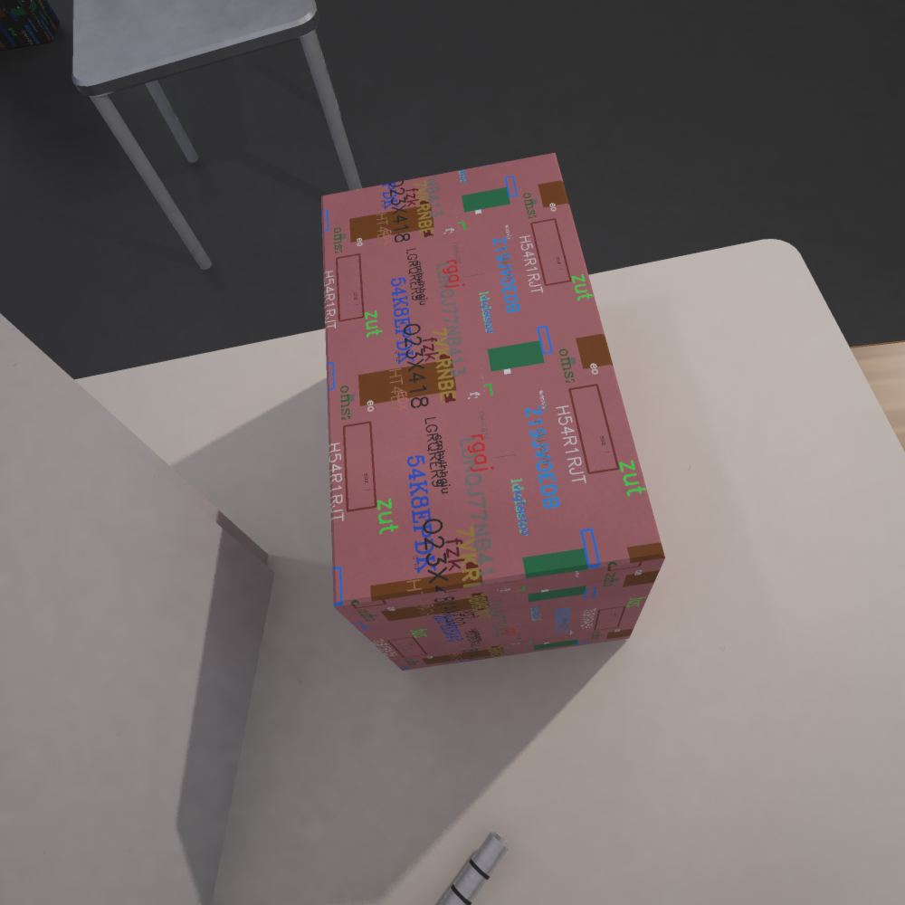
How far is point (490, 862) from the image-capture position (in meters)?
0.18

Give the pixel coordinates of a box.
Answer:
(476,423)

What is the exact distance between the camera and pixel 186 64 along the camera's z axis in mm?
1178

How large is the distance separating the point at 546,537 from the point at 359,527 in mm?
41

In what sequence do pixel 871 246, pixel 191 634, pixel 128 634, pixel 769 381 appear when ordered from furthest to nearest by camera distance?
pixel 871 246 → pixel 769 381 → pixel 191 634 → pixel 128 634

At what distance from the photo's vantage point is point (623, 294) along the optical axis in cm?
26.8

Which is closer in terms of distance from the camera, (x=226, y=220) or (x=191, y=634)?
(x=191, y=634)

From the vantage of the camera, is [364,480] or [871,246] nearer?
[364,480]

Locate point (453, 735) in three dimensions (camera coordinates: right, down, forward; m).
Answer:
(0.000, 0.083, 0.202)

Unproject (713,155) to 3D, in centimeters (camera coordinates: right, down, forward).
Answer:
(58.1, -66.2, 153.1)

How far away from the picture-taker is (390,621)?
16.0 centimetres

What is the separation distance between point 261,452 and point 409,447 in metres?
0.11

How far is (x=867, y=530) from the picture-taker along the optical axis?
8.43 inches

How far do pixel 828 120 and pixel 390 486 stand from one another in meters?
1.78

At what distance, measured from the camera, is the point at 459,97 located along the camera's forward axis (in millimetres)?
1734

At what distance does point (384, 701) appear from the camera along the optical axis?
0.686 feet

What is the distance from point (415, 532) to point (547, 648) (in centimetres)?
8.0

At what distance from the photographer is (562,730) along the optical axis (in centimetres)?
19.9
